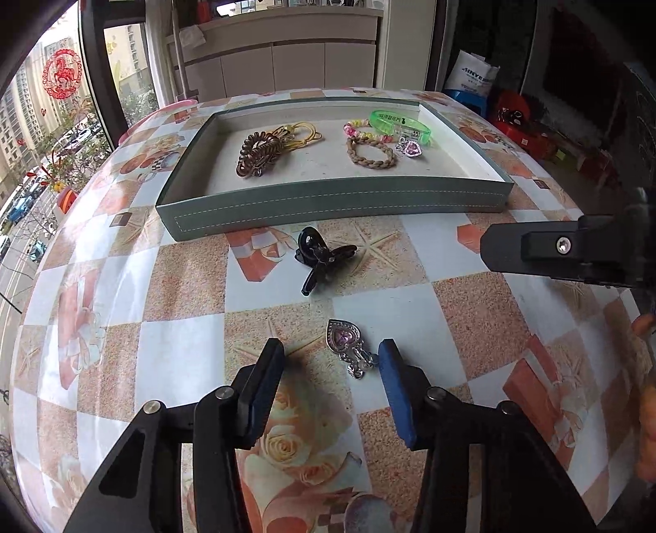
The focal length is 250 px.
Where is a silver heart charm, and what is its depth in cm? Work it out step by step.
Position in the image: (342, 335)
Edges: (329, 319), (366, 368)
Apparent size = √((366 - 329)² + (368 - 319)²) = 61 px
Physical size ≈ 3.2 cm
Depth = focal length × physical size / apparent size = 250 × 3.2 / 61 = 13.1 cm
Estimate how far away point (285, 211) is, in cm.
16.8
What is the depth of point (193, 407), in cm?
7.1
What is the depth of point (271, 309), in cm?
14.1
